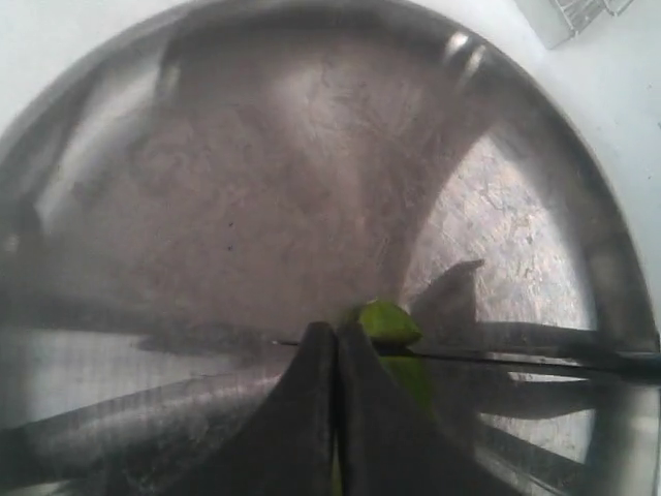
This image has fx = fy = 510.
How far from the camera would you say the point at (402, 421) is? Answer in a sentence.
I'd estimate 7.7cm.

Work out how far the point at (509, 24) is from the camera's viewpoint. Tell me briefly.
Maybe 24.2cm.

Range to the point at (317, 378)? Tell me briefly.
Roughly 9.0cm.

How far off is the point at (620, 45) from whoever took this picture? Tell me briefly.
Looks like 28.3cm.

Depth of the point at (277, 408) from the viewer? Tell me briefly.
Looks like 8.0cm.

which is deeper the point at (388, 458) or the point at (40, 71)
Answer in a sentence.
The point at (40, 71) is the more distant one.

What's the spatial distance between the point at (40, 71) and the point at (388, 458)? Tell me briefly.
Looks like 14.9cm.

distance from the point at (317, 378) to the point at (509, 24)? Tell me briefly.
Somewhere around 21.4cm.

